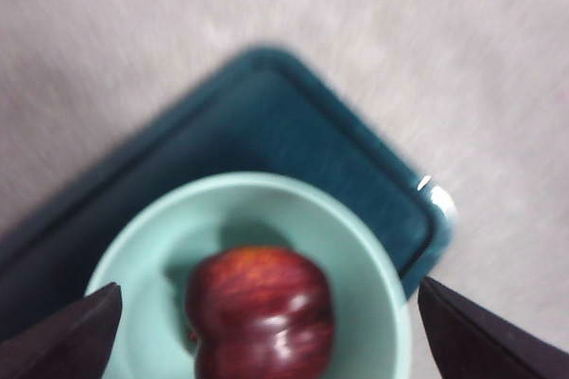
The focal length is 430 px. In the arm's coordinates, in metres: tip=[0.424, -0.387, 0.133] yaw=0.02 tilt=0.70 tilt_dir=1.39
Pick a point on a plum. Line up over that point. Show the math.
Plum: at (261, 326)
Where the gripper would land: (253, 304)
Error right in the image ≈ 0.003 m
Error up in the image ≈ -0.008 m
Image right, in the arm's axes = (cos(yaw), sin(yaw)) = (cos(0.02), sin(0.02)) = (1.000, 0.020)
Image up, in the arm's axes = (-sin(yaw), cos(yaw)) = (-0.020, 1.000)
Move = error right * image right + error up * image up = 0.003 * (1.000, 0.020) + (-0.008) * (-0.020, 1.000) = (0.003, -0.008) m
New position = tip + move = (0.424, -0.387) + (0.003, -0.008) = (0.427, -0.395) m
Length of the move = sqrt(0.003^2 + (-0.008)^2) = 0.009 m
Lined up before moving (within 0.02 m)? 0.009 < 0.02, so yes
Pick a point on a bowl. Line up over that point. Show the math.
Bowl: at (370, 273)
Where the gripper would land: (253, 304)
Error right in the image ≈ 0.051 m
Error up in the image ≈ 0.014 m
Image right, in the arm's axes = (cos(yaw), sin(yaw)) = (cos(0.02), sin(0.02)) = (1.000, 0.020)
Image up, in the arm's axes = (-sin(yaw), cos(yaw)) = (-0.020, 1.000)
Move = error right * image right + error up * image up = 0.051 * (1.000, 0.020) + 0.014 * (-0.020, 1.000) = (0.051, 0.015) m
New position = tip + move = (0.424, -0.387) + (0.051, 0.015) = (0.475, -0.372) m
Length of the move = sqrt(0.051^2 + 0.015^2) = 0.053 m
Lined up before moving (within 0.02 m)? 0.053 >= 0.02, so no
